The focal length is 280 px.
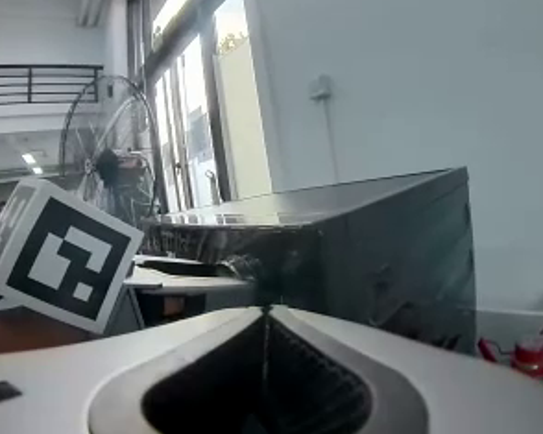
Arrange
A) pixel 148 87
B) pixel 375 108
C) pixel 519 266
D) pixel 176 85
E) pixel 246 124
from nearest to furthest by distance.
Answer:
pixel 519 266
pixel 375 108
pixel 246 124
pixel 176 85
pixel 148 87

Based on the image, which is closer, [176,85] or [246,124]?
[246,124]

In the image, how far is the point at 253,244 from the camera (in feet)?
0.870

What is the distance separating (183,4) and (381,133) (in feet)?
8.238

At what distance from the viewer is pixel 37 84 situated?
368.4 centimetres

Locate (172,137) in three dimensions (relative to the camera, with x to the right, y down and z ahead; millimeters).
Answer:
(-1083, -845, 2856)

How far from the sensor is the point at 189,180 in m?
2.760

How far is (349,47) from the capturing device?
0.885 meters

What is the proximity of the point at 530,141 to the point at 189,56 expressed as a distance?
277.6 centimetres

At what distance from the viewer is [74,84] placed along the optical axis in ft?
13.516

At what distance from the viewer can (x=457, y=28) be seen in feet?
1.998

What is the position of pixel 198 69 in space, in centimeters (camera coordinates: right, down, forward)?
(-69.1, -136.2, 232.4)

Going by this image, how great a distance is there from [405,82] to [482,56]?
0.253m

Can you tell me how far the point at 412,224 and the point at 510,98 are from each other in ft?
2.065

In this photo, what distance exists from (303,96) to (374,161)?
1.381 ft

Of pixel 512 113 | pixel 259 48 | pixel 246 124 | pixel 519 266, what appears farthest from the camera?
pixel 246 124

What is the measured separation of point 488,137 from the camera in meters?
0.644

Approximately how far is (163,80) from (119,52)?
174.0cm

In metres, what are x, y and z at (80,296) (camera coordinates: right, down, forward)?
(-0.109, 0.049, 0.144)

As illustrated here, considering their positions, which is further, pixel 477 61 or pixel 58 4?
pixel 58 4

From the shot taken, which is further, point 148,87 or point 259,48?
point 148,87

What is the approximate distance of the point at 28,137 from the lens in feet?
13.280

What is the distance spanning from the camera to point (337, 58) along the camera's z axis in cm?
94.0
